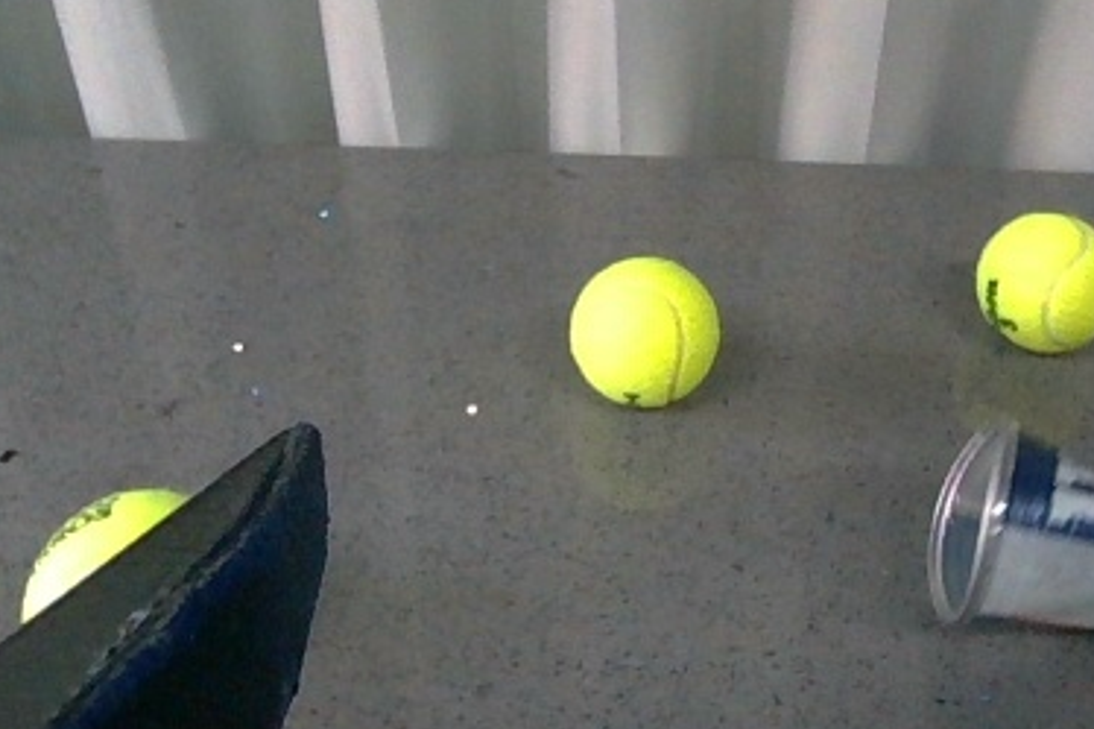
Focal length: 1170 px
Could you check if the yellow-green ball located at x=118, y=519 is to the left or right of the tennis ball located at x=644, y=317 in this image? -> left
In the image, is the yellow-green ball located at x=118, y=519 down or up with respect to the tennis ball located at x=644, y=317? -> down
Is the tennis ball located at x=644, y=317 wider than 14 centimeters in width? -> no
